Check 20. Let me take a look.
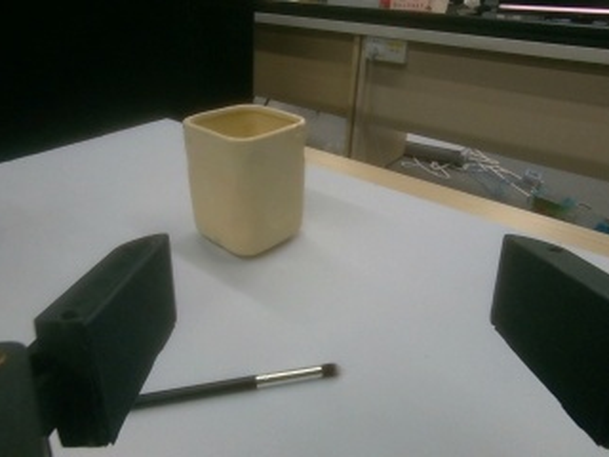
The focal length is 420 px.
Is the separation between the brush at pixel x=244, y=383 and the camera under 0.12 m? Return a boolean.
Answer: false
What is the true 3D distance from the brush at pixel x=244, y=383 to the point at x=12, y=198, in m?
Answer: Around 0.354 m, point to point.
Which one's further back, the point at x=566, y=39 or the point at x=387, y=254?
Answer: The point at x=566, y=39.
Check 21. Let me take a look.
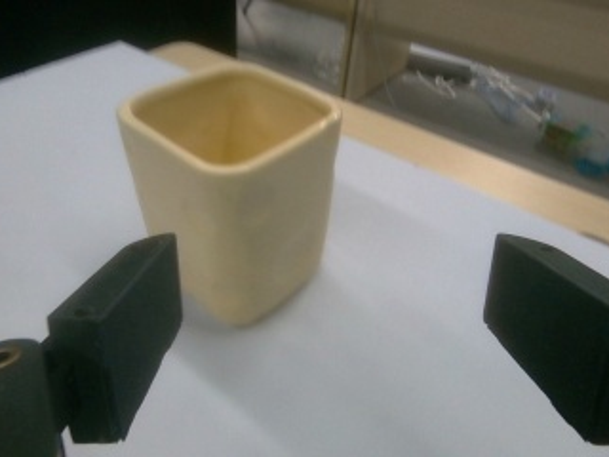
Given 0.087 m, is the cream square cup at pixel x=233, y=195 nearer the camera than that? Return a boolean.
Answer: false
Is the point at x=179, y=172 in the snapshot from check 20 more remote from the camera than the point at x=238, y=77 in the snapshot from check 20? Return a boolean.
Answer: false
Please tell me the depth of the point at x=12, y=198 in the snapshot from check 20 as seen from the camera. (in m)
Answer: Around 0.431 m.
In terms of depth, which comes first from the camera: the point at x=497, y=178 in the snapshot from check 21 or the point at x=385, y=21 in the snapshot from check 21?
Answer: It looks like the point at x=497, y=178 in the snapshot from check 21 is nearer.
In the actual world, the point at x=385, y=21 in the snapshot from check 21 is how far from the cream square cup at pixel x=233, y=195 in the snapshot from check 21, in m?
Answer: ~1.591 m
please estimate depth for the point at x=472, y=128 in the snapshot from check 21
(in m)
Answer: Estimated at 1.780 m.
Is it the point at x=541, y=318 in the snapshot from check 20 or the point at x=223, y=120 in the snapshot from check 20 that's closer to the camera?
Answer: That's the point at x=541, y=318 in the snapshot from check 20.
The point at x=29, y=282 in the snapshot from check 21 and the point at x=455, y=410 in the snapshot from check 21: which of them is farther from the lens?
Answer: It would be the point at x=29, y=282 in the snapshot from check 21.
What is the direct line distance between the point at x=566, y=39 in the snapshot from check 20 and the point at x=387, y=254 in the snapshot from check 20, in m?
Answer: Somewhere around 1.236 m.
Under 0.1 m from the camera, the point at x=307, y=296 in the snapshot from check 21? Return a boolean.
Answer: false
